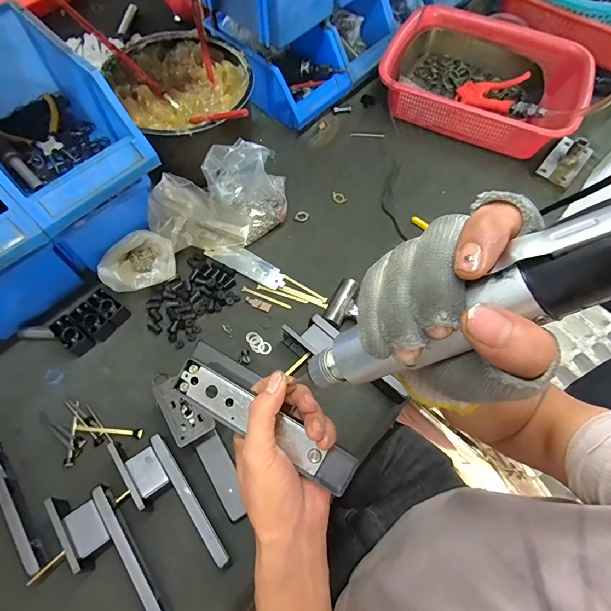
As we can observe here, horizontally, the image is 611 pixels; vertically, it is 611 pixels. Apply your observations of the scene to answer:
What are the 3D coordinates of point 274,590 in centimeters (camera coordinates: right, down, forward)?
(-2.3, 21.6, 28.3)

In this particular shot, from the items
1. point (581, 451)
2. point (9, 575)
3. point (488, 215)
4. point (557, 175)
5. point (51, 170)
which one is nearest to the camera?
point (488, 215)

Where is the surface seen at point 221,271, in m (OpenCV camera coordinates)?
(-0.131, -0.053, 0.583)

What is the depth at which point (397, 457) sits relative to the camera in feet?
1.924

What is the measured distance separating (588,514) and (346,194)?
539 millimetres

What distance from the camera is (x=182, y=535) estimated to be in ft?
1.475

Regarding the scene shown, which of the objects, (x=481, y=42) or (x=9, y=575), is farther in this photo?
(x=481, y=42)

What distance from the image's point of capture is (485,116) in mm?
644

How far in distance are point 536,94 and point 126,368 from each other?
0.911m

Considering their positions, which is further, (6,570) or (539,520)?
(6,570)

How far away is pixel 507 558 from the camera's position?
32.2cm

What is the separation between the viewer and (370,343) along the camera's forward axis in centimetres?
20.1

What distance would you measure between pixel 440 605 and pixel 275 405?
23.5 centimetres

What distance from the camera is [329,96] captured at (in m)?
0.715

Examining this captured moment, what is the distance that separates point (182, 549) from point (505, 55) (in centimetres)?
102.5

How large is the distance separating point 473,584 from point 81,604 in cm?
41.4

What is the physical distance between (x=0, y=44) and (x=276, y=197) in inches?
15.26

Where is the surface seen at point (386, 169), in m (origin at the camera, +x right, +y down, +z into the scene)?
(0.145, -0.243, 0.671)

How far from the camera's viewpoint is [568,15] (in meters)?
0.763

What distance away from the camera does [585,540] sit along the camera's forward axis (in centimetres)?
27.8

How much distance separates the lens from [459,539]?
1.335 feet

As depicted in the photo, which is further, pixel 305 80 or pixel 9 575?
pixel 305 80

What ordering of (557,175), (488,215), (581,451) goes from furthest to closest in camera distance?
1. (557,175)
2. (581,451)
3. (488,215)
